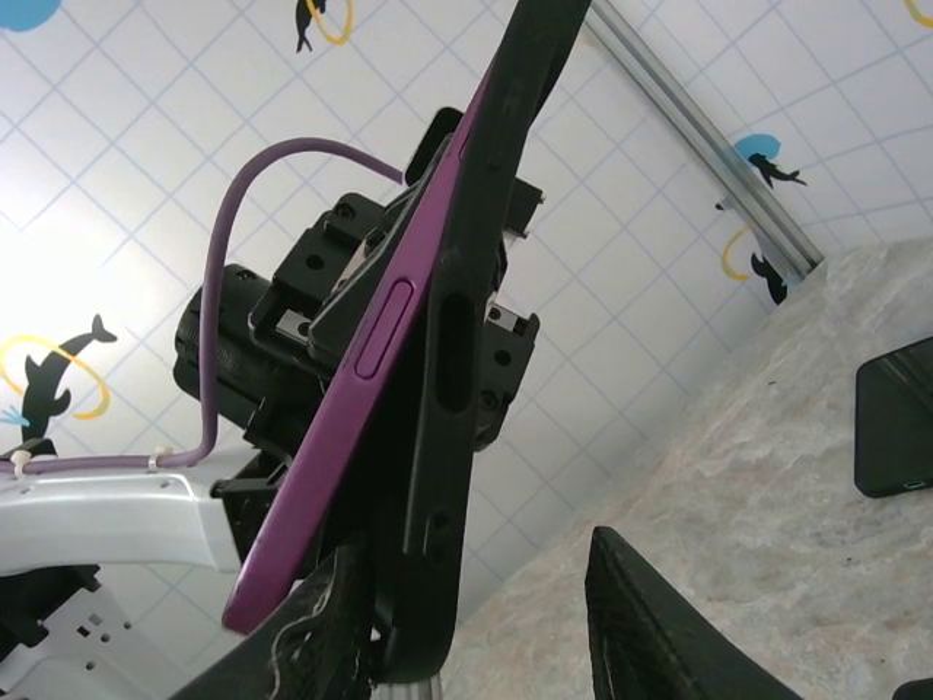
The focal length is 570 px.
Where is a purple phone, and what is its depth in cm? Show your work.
Pixel: (293, 521)
Opposite edges: (240, 632), (455, 184)
Apparent size = sqrt((455 - 240)^2 + (632 - 184)^2) = 497 px
Real size ≈ 7.8 cm
Depth = focal length * real size / apparent size = 570 * 7.8 / 497 = 8.9 cm
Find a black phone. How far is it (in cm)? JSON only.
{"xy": [895, 379], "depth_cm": 44.9}
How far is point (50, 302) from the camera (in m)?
0.673
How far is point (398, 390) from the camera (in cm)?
9.4
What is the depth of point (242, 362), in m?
0.269
